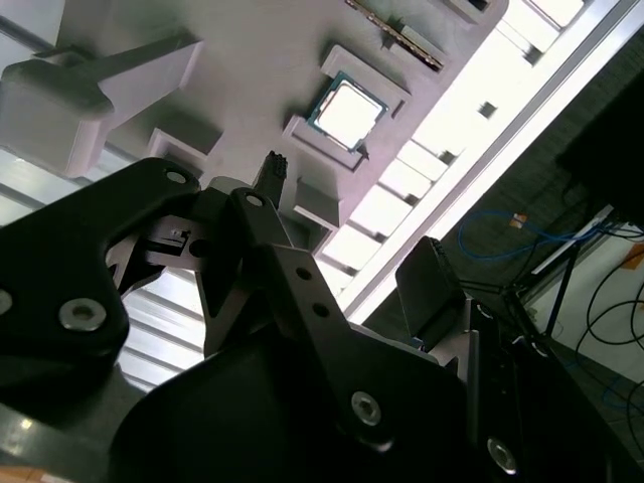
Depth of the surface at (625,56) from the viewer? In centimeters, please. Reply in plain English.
The surface at (625,56) is at a depth of 101.1 centimeters.

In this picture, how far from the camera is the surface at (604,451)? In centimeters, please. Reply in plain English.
The depth of the surface at (604,451) is 8.4 centimeters.

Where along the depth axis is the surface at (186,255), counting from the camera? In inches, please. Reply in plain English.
Relative to the camera, the surface at (186,255) sits at a depth of 4.1 inches.

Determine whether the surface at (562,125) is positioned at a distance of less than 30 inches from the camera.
No

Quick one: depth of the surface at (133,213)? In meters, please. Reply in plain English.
The camera sees the surface at (133,213) at a depth of 0.087 meters.

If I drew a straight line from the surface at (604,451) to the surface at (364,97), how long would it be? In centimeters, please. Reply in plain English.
The real-world distance between the surface at (604,451) and the surface at (364,97) is approximately 20.8 centimeters.

